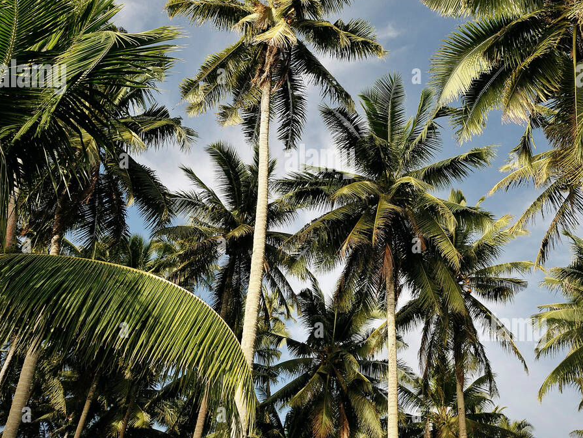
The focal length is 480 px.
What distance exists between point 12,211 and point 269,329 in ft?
51.9

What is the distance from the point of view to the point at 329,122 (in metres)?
18.1

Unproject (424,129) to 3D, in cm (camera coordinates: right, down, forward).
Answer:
(490, -329, 1733)

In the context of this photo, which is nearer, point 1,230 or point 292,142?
point 1,230

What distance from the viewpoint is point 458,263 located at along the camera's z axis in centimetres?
1471

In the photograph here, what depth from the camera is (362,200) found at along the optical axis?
1769 cm

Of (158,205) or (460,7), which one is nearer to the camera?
(460,7)

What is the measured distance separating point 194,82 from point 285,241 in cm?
651

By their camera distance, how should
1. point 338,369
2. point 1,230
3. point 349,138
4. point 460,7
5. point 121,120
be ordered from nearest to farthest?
point 1,230 < point 460,7 < point 121,120 < point 349,138 < point 338,369

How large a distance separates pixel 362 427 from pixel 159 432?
17.9 metres

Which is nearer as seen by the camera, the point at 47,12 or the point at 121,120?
the point at 47,12

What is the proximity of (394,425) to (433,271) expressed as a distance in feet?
17.8

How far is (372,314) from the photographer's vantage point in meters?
24.0

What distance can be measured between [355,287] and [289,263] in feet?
8.89

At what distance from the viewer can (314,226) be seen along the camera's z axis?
1682 centimetres

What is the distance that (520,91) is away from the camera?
11954 millimetres

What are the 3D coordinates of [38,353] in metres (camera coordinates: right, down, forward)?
(-2.82, 1.49, 5.67)

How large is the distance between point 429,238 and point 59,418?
29.7 metres

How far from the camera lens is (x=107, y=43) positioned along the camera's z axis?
17.0ft

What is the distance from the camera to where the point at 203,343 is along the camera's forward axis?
215 inches

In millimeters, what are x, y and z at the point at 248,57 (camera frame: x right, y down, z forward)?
(-1417, -5389, 15900)

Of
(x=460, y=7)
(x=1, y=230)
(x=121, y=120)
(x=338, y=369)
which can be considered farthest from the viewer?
(x=338, y=369)

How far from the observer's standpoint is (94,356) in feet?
16.9
